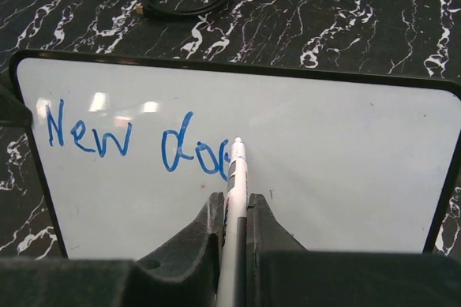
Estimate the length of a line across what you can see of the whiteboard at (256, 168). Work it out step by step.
Actual size: about 29.4 cm
Edge pixels: (37, 153), (452, 182)
Size in pixels = sqrt((452 - 37)^2 + (182 - 153)^2) = 416 px
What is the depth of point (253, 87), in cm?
20.4
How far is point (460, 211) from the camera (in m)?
0.340
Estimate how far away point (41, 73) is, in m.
0.231
